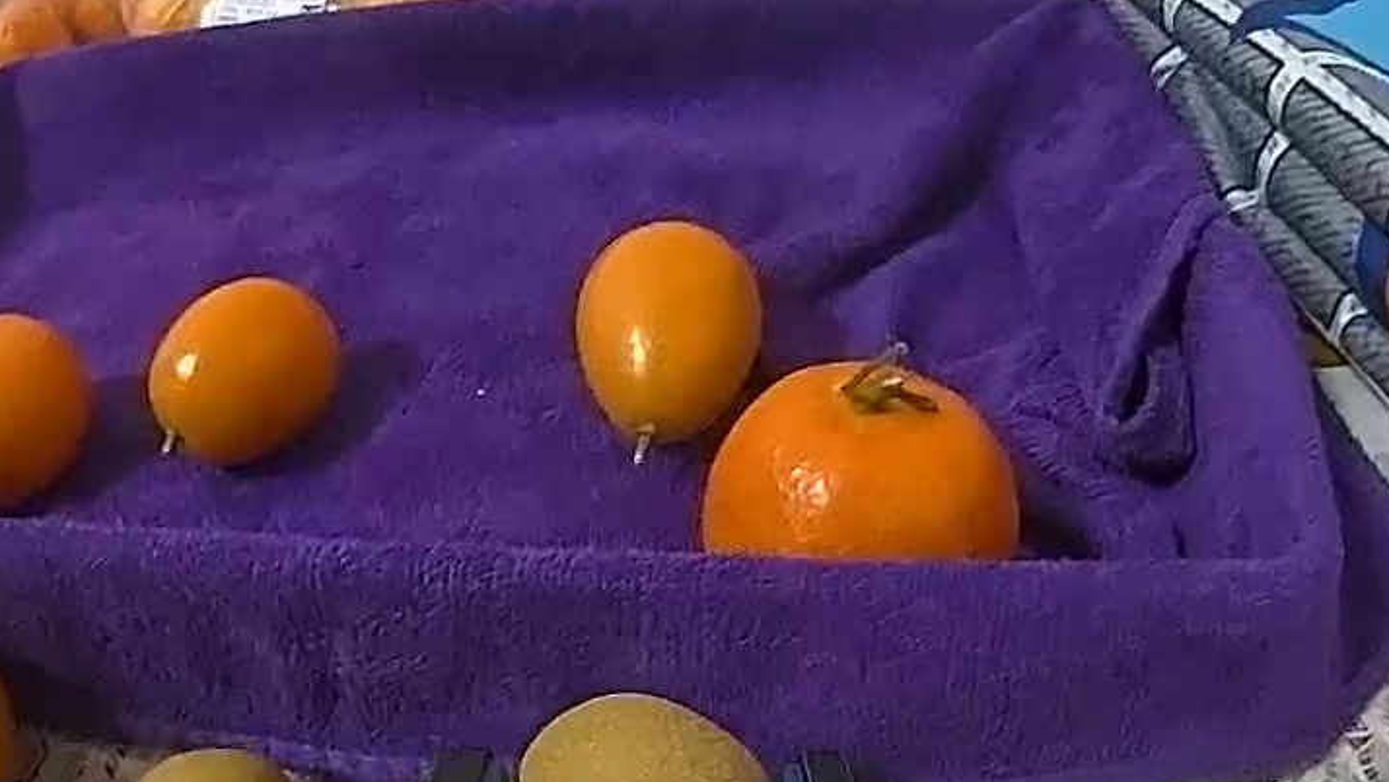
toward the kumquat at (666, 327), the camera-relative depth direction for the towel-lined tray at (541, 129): closer
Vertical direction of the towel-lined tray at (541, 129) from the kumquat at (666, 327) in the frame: up
